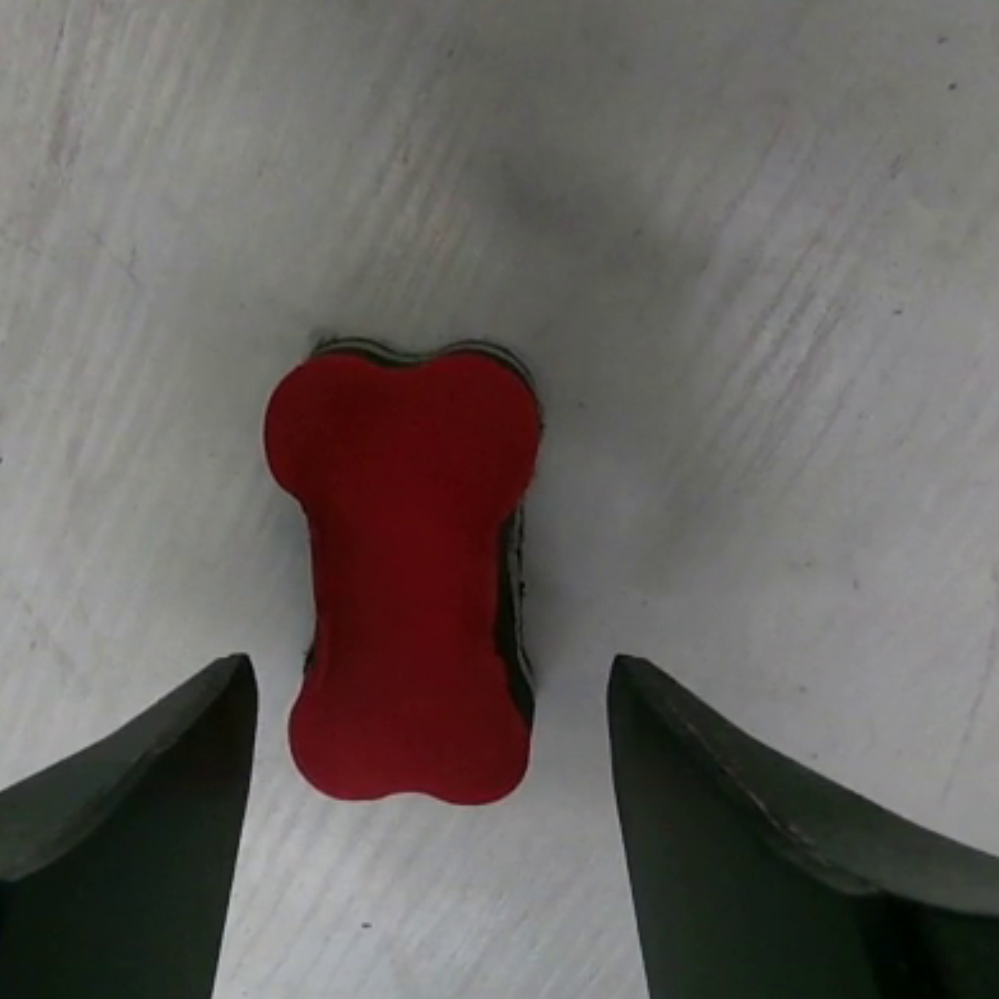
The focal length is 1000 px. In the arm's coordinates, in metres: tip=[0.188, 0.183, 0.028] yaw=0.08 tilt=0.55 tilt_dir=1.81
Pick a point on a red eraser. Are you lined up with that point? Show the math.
Red eraser: at (401, 577)
Spot straight below the gripper: (428, 680)
Offset right in the picture ≈ -0.005 m
Offset up in the picture ≈ 0.016 m
Picture right, in the arm's axes = (cos(yaw), sin(yaw)) = (cos(0.08), sin(0.08)) = (0.997, 0.080)
Picture up, in the arm's axes = (-sin(yaw), cos(yaw)) = (-0.080, 0.997)
Move = offset right × picture right + offset up × picture up = -0.005 × (0.997, 0.080) + 0.016 × (-0.080, 0.997) = (-0.006, 0.016) m
Goal = tip + move = (0.188, 0.183) + (-0.006, 0.016) = (0.182, 0.199) m
Distance to move = √((-0.006)² + 0.016²) = 0.017 m
Lined up (within 0.02 m)? 0.017 < 0.02, so yes
